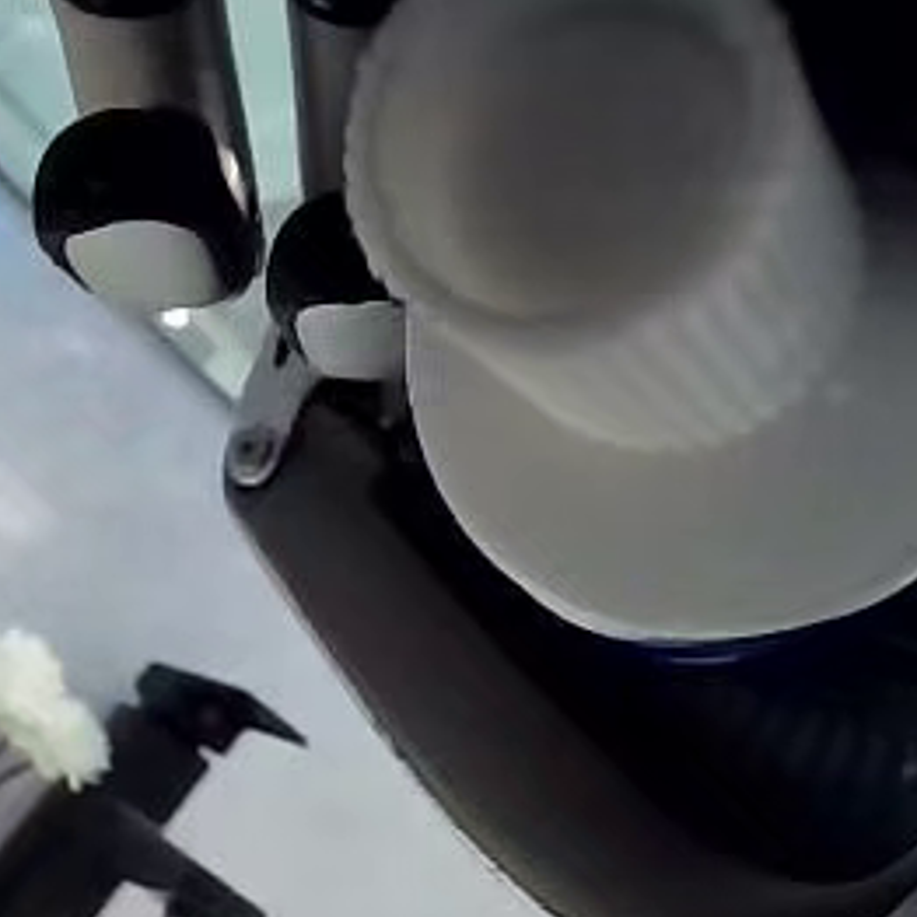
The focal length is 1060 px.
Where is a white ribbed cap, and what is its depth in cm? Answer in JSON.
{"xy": [600, 190], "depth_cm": 5.8}
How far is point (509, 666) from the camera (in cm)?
13.5
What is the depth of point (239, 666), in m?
0.64
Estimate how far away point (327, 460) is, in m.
0.16
